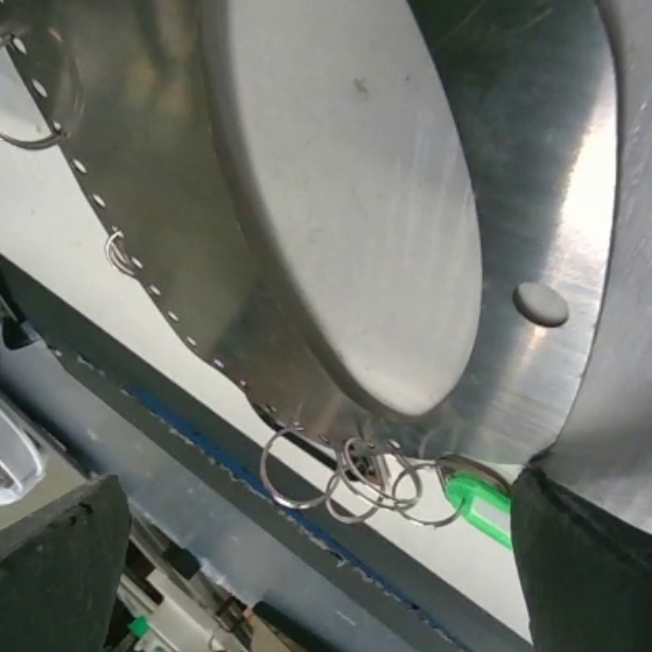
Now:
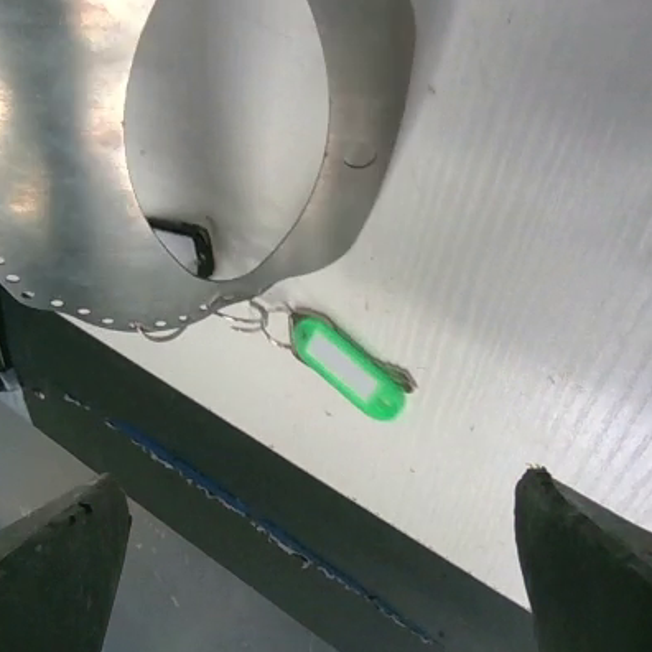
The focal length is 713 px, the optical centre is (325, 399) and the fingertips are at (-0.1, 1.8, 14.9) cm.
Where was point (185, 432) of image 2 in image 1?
[195, 419]
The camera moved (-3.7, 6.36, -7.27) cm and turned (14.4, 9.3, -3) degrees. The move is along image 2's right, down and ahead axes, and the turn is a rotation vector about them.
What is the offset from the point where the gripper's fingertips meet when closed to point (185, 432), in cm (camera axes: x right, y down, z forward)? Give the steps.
Match in image 1: (195, 419)
Lens distortion: small
Without the rotation = (195, 419) rotated by (-14.4, -9.3, 3) degrees = (56, 598)
Shift in y = 598 − 432 = 166 px
Pixels from centre = 598 − 399 = 199 px
Depth = (focal length × move down − pixels from centre × move ahead) ÷ shift = (713 × 6.36 − 199 × (-7.27)) ÷ 166 = (4534.68 − (-1446.73)) ÷ 166 = 5981.41 ÷ 166 = 36.0 cm
Right of the camera = (x − centre x) × depth ÷ focal length = (185 − 325) × 36.0 ÷ 713 = -7.1 cm
Down from the camera = (y − centre y) × depth ÷ focal length = (432 − 399) × 36.0 ÷ 713 = 1.7 cm
From the fingertips = (right, down, depth) − fingertips = (-7.1, 1.7, 36.0) − (-0.1, 1.8, 14.9) = (-7.0, -0.1, 21.1) cm
Would closing now pinch that exact spot? no
